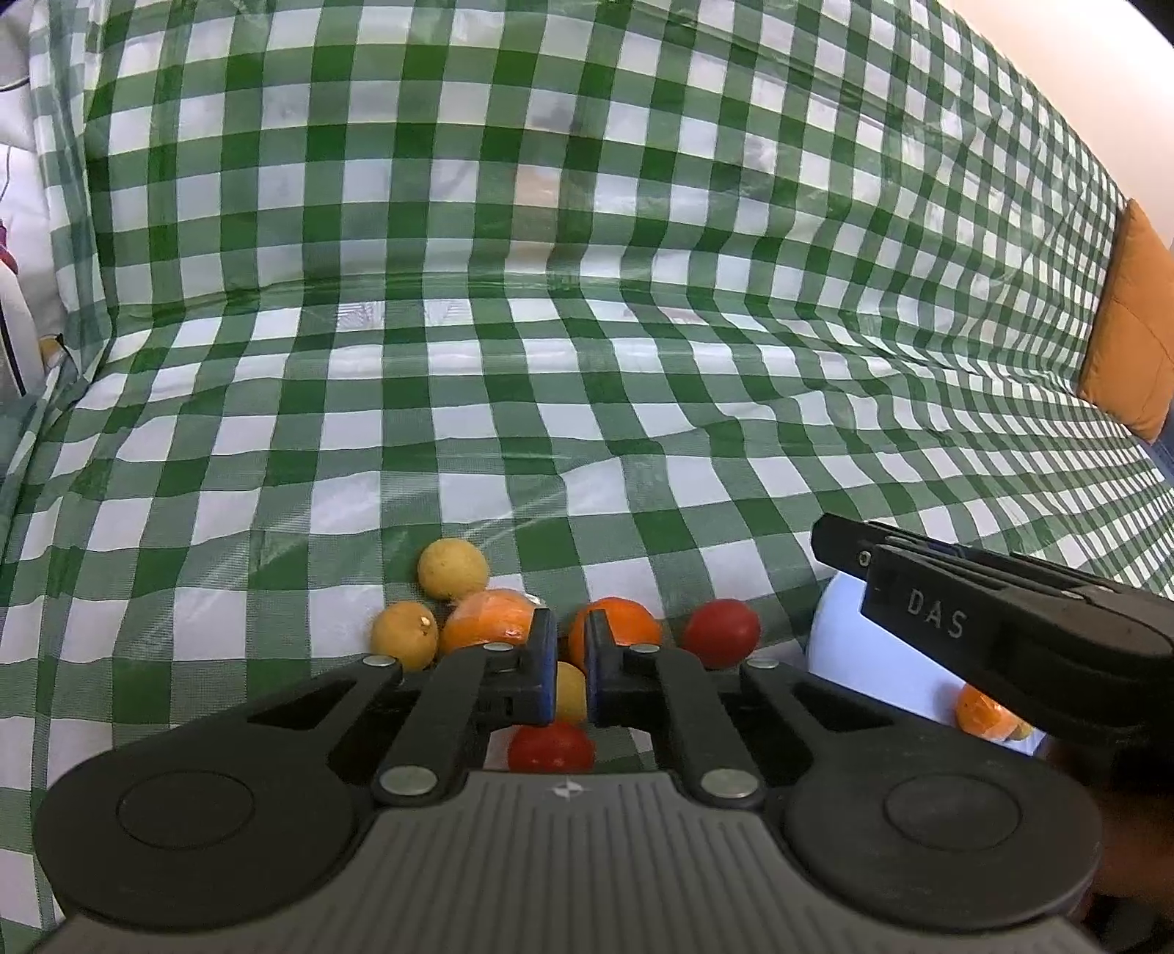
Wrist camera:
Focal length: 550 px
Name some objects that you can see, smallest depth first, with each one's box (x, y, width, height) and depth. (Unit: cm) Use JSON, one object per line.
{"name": "red tomato", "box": [507, 722, 88, 51], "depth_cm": 16.8}
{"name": "orange fruit", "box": [439, 589, 98, 66], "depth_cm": 18.6}
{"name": "yellow potato", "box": [371, 601, 68, 70], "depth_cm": 18.8}
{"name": "orange fruit", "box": [955, 685, 66, 57], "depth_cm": 19.6}
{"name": "orange fruit", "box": [568, 597, 94, 72], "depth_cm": 20.3}
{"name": "yellow potato", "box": [417, 539, 72, 61], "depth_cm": 21.0}
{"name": "red tomato", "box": [681, 599, 80, 70], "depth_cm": 21.5}

